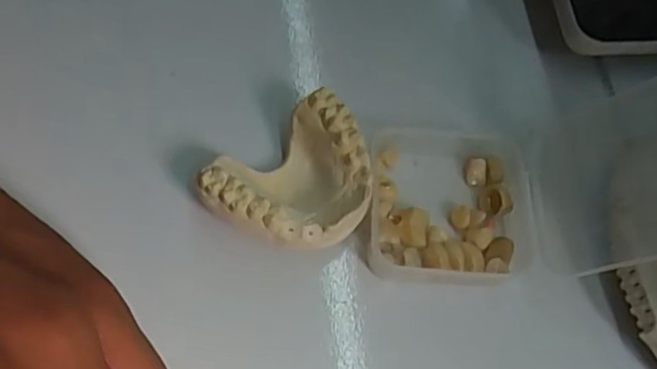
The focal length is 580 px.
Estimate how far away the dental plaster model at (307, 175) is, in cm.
20.6
